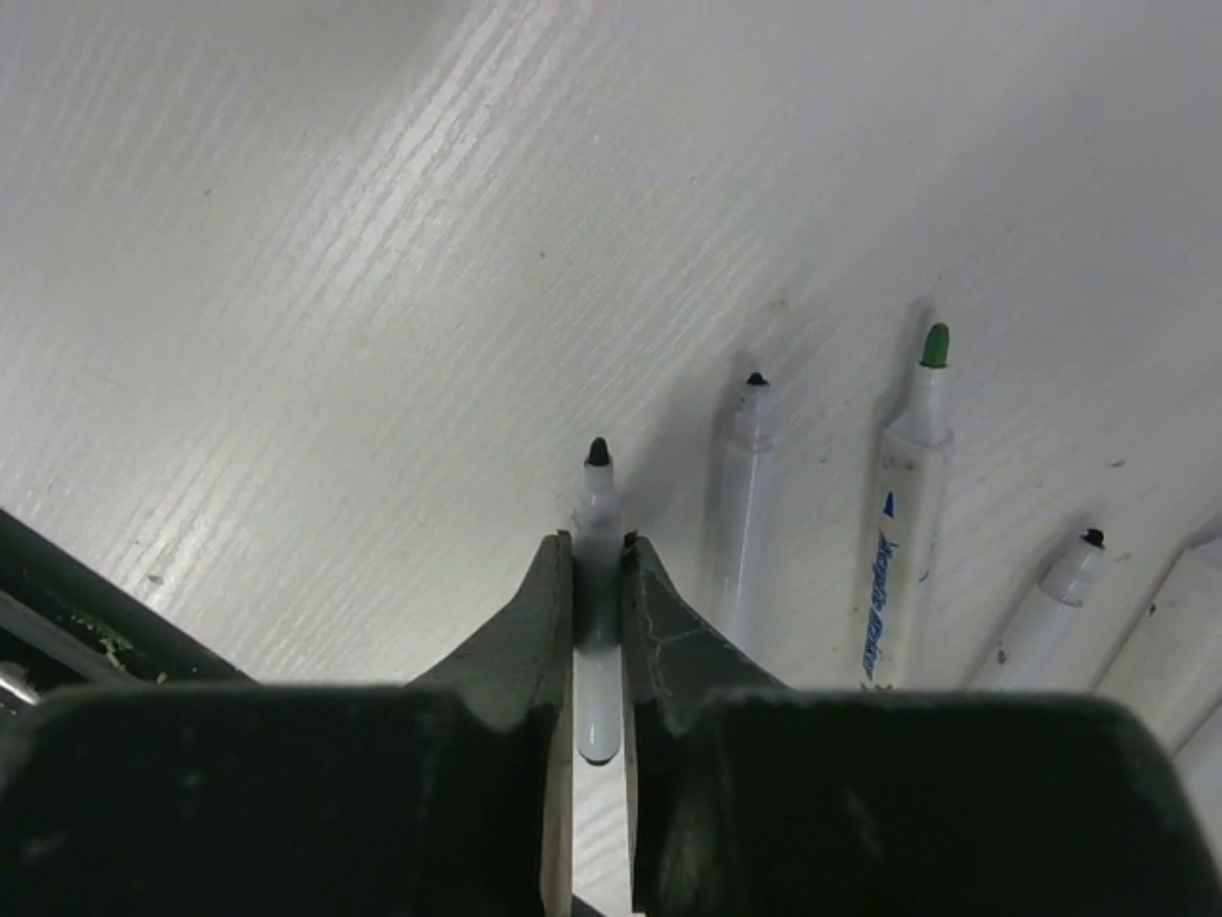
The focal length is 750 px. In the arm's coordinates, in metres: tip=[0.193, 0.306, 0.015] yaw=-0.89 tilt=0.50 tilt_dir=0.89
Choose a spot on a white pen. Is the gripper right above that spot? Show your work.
White pen: at (596, 516)
Going straight down, the gripper lands at: (605, 530)
Offset right in the image ≈ 0.000 m
Offset up in the image ≈ 0.010 m
Image right, in the arm's axes = (cos(yaw), sin(yaw)) = (cos(-0.89), sin(-0.89)) = (0.629, -0.777)
Image up, in the arm's axes = (-sin(yaw), cos(yaw)) = (0.777, 0.629)
Move = offset right × image right + offset up × image up = 0.000 × (0.629, -0.777) + 0.010 × (0.777, 0.629) = (0.008, 0.006) m
New position = tip + move = (0.193, 0.306) + (0.008, 0.006) = (0.201, 0.312) m
Distance to move = √(0.008² + 0.006²) = 0.010 m
Lined up (within 0.02 m)? 0.010 < 0.02, so yes
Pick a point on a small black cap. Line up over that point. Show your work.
Small black cap: at (600, 457)
Going straight down, the gripper lands at: (605, 530)
Offset right in the image ≈ 0.000 m
Offset up in the image ≈ 0.019 m
Image right, in the arm's axes = (cos(yaw), sin(yaw)) = (cos(-0.89), sin(-0.89)) = (0.629, -0.777)
Image up, in the arm's axes = (-sin(yaw), cos(yaw)) = (0.777, 0.629)
Move = offset right × image right + offset up × image up = 0.000 × (0.629, -0.777) + 0.019 × (0.777, 0.629) = (0.015, 0.012) m
New position = tip + move = (0.193, 0.306) + (0.015, 0.012) = (0.208, 0.318) m
Distance to move = √(0.015² + 0.012²) = 0.019 m
Lined up before moving (within 0.02 m)? 0.019 < 0.02, so yes
